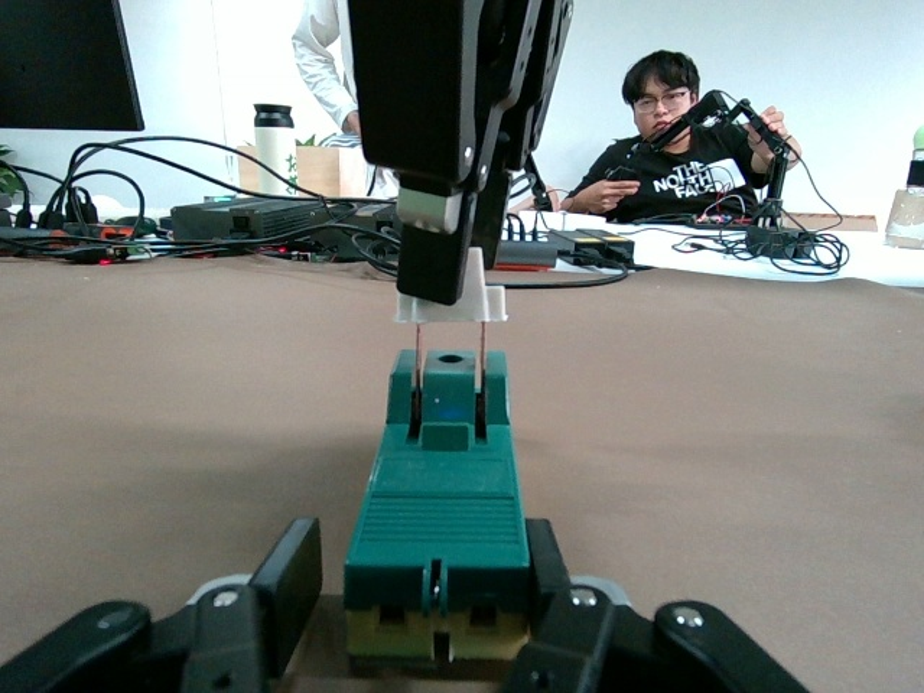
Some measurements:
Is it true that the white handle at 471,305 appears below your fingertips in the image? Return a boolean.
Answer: False
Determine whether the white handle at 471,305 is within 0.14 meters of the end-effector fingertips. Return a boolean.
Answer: True
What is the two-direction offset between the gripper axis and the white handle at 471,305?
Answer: Right 0.012 meters, up 0.076 meters
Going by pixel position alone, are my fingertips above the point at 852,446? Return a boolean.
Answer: False
